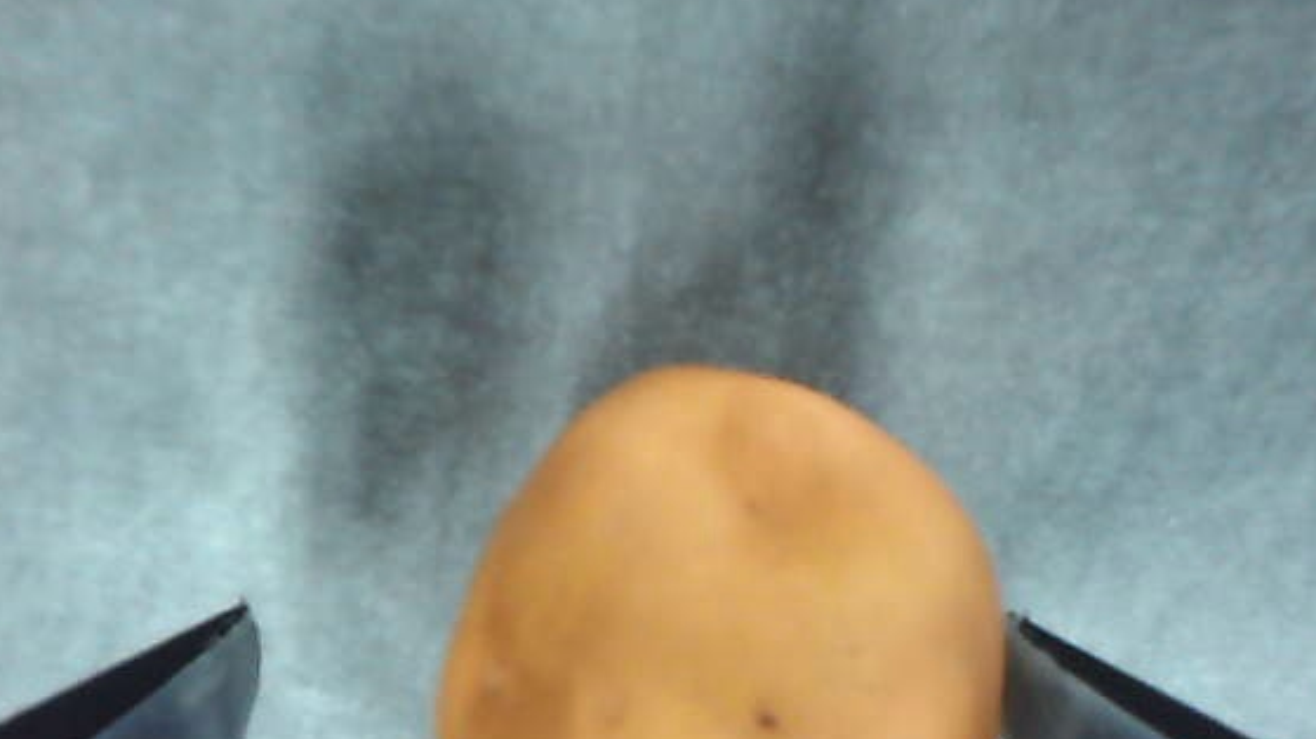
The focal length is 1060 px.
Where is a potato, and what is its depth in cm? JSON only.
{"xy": [721, 714], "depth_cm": 9.9}
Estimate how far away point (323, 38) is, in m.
0.140
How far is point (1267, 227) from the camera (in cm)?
14.4
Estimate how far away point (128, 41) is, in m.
0.140
